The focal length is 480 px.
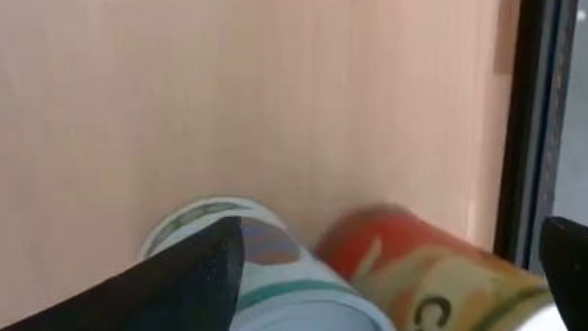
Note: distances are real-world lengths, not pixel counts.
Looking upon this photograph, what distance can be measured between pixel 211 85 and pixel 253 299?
84mm

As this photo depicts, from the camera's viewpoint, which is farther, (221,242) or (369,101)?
(369,101)

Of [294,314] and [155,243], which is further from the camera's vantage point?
[155,243]

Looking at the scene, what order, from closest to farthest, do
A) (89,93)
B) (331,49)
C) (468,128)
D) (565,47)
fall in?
(89,93), (331,49), (468,128), (565,47)

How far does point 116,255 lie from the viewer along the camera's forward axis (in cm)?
17.4

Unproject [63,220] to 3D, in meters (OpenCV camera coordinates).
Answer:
(-0.074, 0.018, 0.166)

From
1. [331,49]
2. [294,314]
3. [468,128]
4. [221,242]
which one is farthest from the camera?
[468,128]

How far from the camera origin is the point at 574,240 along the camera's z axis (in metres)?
0.087

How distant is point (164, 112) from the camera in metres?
0.168

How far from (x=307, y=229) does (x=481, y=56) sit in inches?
5.87

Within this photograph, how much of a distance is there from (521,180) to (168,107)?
211 millimetres

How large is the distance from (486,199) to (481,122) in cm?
4.9

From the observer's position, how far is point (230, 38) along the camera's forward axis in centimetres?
17.0

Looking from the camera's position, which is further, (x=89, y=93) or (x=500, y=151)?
(x=500, y=151)

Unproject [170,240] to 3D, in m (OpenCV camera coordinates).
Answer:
(-0.042, 0.026, 0.171)

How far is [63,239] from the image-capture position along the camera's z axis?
16.7cm

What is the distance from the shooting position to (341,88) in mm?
188

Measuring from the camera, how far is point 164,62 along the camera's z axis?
0.165 m

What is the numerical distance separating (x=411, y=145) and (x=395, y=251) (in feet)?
0.190

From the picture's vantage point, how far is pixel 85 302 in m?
0.070

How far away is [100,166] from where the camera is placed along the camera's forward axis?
0.166 meters

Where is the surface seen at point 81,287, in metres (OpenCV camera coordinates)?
(-0.071, 0.041, 0.172)

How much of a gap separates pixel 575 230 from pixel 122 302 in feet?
0.270
